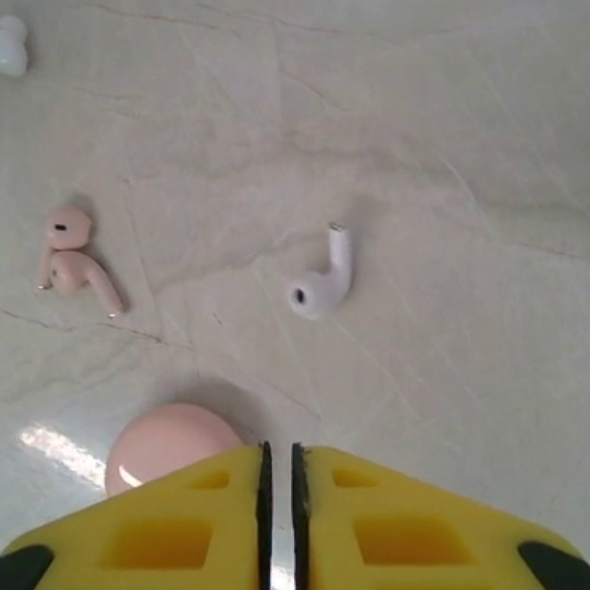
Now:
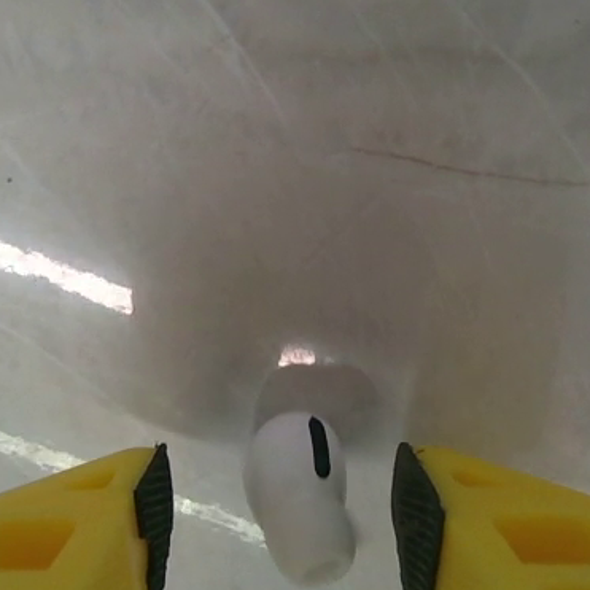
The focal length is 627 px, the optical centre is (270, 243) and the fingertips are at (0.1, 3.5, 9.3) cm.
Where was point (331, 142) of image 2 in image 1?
[510, 240]
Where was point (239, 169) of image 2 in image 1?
[467, 250]
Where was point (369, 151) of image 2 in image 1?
[527, 245]
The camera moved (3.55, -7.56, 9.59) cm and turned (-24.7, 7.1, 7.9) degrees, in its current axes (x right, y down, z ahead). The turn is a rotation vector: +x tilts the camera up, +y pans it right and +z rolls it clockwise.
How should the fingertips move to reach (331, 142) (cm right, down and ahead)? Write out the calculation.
Match in image 1: (510, 240)
Lens distortion: small
With the camera's turn undone = (510, 240) rotated by (24.7, -7.1, -7.9) degrees = (423, -74)
Disparity in y = -74 - 142 = -216 px
Pixels from centre = -74 - 243 = -317 px
Depth = (focal length * move down - pixels from centre * move ahead) / disparity = (627 * (-7.56) - (-317) * 9.59) / (-216) = (-4740.12 - (-3040.03)) / (-216) = -1700.09 / (-216) = 7.9 cm
Right of the camera = (x - centre x) * depth / focal length = (331 - 270) * 7.9 / 627 = 0.8 cm
Down from the camera = (y - centre y) * depth / focal length = (142 - 243) * 7.9 / 627 = -1.3 cm
Offset = (right, down, depth) - fingertips = (0.8, -1.3, 7.9) - (0.1, 3.5, 9.3) = (0.7, -4.8, -1.4) cm
Between the fingers? no
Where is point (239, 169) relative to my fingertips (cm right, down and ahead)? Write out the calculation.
Match in image 1: (467, 250)
Lens distortion: small
With the camera's turn undone = (467, 250) rotated by (24.7, -7.1, -7.9) degrees = (378, -57)
Disparity in y = -57 - 169 = -226 px
Pixels from centre = -57 - 243 = -300 px
Depth = (focal length * move down - pixels from centre * move ahead) / disparity = (627 * (-7.56) - (-300) * 9.59) / (-226) = (-4740.12 - (-2877)) / (-226) = -1863.12 / (-226) = 8.2 cm
Right of the camera = (x - centre x) * depth / focal length = (239 - 270) * 8.2 / 627 = -0.4 cm
Down from the camera = (y - centre y) * depth / focal length = (169 - 243) * 8.2 / 627 = -1.0 cm
Offset = (right, down, depth) - fingertips = (-0.4, -1.0, 8.2) - (0.1, 3.5, 9.3) = (-0.5, -4.5, -1.1) cm
Between the fingers? no
